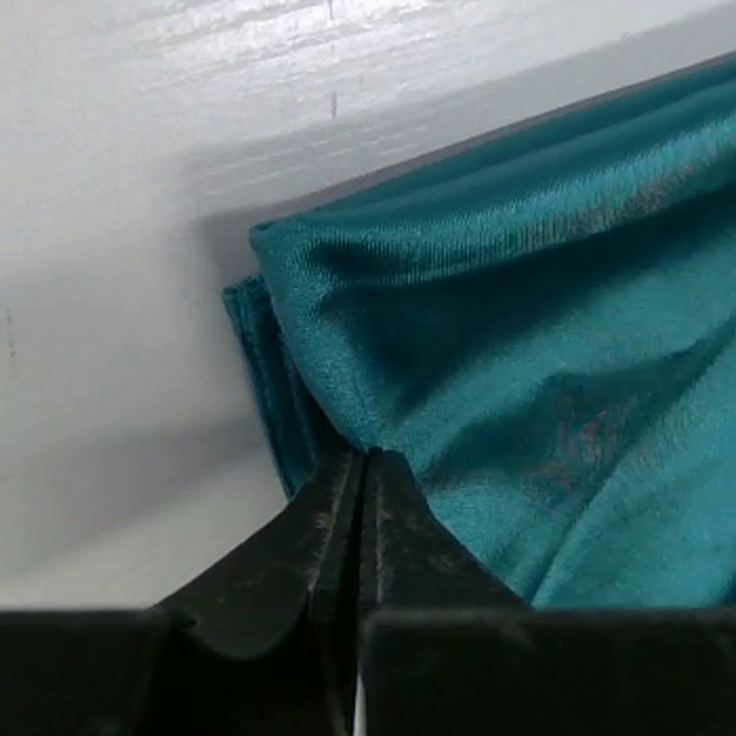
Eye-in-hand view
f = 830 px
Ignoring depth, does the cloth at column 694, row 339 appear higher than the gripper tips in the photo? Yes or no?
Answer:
Yes
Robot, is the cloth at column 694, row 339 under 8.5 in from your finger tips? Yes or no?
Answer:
Yes
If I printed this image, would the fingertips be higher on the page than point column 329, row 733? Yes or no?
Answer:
Yes
